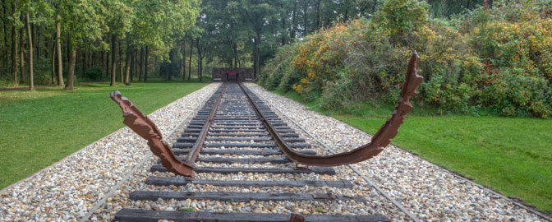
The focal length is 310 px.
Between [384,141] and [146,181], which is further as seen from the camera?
[146,181]

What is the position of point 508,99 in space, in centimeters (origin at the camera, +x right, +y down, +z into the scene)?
(838, -40, 1103)

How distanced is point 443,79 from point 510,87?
220 cm

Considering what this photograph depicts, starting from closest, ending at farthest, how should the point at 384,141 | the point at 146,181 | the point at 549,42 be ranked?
1. the point at 384,141
2. the point at 146,181
3. the point at 549,42

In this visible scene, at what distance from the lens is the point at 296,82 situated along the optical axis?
64.8ft

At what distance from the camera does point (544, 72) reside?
11070 millimetres

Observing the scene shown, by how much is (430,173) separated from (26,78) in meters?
36.6

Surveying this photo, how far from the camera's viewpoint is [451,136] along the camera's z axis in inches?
310

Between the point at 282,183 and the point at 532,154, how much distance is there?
214 inches

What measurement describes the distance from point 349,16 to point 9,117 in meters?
41.2

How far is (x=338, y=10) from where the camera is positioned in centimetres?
4559

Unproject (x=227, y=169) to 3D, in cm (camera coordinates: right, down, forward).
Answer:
(-68, 84, 436)

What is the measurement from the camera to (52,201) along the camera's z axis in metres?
3.42

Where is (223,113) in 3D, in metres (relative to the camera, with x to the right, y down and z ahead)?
(-1.81, 0.07, 10.64)

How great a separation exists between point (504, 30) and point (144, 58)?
56.8 metres

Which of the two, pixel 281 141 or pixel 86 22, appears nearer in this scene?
pixel 281 141

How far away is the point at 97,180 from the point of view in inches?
163

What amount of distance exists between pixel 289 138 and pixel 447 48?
872 centimetres

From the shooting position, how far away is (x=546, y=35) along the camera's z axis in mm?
11234

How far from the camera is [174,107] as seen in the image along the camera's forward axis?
12773 millimetres

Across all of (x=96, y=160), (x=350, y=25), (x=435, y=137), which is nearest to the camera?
(x=96, y=160)

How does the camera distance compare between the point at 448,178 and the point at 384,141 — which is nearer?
the point at 384,141

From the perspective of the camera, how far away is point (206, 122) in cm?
784
